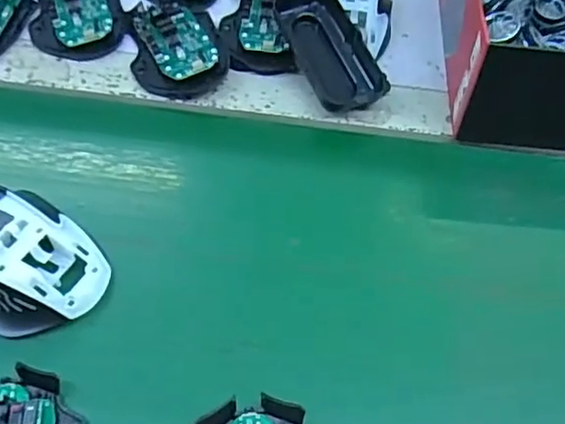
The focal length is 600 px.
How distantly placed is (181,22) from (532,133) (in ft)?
0.949

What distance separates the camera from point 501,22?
0.404m

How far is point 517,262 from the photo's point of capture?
397 millimetres

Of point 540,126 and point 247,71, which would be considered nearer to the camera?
point 540,126

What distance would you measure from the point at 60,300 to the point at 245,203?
0.136m

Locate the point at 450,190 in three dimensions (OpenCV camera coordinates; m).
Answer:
(0.122, -0.015, 0.430)

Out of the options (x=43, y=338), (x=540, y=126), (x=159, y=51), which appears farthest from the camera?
(x=159, y=51)

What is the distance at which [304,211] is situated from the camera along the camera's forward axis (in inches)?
16.93

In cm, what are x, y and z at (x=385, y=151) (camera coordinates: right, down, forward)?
(7.7, -4.5, 44.8)

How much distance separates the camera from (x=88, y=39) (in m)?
0.485

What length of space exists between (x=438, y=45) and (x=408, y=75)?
51 mm

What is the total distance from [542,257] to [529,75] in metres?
0.125

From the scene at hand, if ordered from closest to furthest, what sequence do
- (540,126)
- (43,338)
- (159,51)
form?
(43,338) → (540,126) → (159,51)

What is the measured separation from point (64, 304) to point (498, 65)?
1.023 ft

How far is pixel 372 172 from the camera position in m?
0.442

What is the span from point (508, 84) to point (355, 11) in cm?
15.1

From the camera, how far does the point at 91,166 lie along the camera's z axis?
1.371ft

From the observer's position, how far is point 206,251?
404 mm

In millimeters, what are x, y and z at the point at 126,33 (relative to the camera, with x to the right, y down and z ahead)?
(-129, -148, 505)

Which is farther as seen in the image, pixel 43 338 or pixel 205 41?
pixel 205 41

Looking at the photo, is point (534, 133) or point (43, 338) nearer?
point (43, 338)

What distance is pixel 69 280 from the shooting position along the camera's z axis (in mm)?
360

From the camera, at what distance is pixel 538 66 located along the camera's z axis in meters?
0.403
